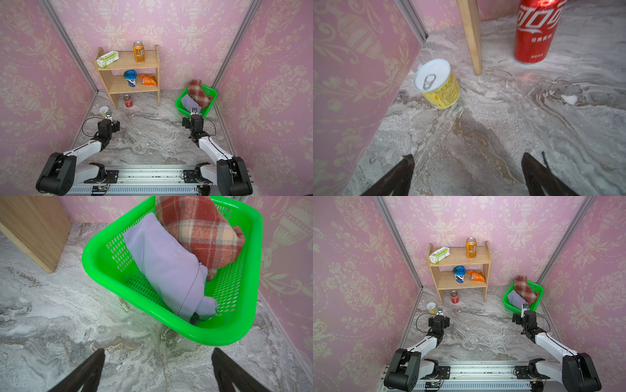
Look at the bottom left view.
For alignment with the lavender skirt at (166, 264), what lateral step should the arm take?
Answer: right: 16 millimeters
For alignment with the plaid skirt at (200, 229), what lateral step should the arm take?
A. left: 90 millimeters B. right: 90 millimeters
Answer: B.
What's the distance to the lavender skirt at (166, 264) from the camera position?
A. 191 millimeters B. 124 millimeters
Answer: A.
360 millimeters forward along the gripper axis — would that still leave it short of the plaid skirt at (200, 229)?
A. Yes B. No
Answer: B.
